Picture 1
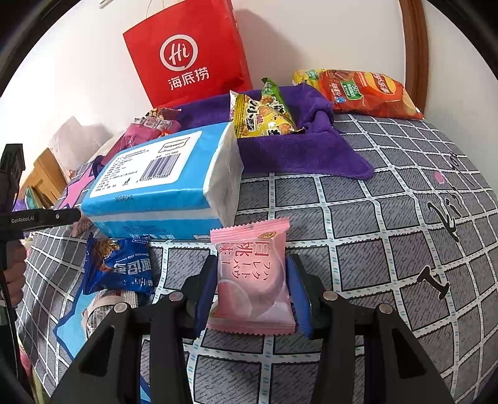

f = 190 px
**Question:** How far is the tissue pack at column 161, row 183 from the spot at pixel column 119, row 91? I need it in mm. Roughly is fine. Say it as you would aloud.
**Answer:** Five hundred seventy-six millimetres.

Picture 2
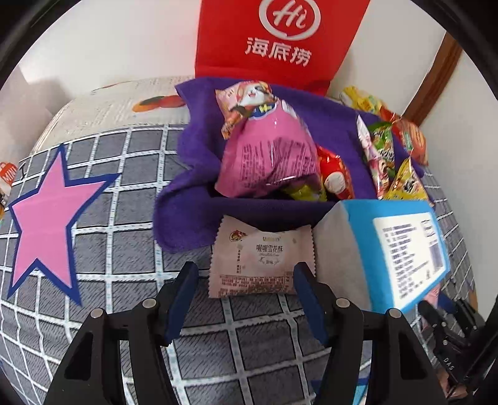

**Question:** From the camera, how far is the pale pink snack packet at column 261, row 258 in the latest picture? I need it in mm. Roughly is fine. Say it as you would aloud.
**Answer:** One hundred twenty millimetres.

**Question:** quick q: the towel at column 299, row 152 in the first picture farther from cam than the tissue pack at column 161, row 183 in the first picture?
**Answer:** Yes.

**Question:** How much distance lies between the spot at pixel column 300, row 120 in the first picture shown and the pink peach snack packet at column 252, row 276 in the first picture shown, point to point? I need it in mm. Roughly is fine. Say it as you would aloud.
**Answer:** Two hundred twenty millimetres.

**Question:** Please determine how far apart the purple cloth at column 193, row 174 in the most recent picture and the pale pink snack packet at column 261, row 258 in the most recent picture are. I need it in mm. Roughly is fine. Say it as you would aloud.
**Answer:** Sixty-seven millimetres.

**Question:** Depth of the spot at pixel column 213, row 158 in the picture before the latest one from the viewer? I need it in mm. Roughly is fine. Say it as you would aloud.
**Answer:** One hundred nineteen millimetres.

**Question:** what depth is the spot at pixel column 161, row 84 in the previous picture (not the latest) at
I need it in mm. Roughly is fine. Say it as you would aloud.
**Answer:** Three hundred sixteen millimetres.

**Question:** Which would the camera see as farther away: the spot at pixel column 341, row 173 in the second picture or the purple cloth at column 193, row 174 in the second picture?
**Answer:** The spot at pixel column 341, row 173 in the second picture.

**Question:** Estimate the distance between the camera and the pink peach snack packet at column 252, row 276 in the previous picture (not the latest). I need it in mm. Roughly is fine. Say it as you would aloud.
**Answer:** One hundred six millimetres.

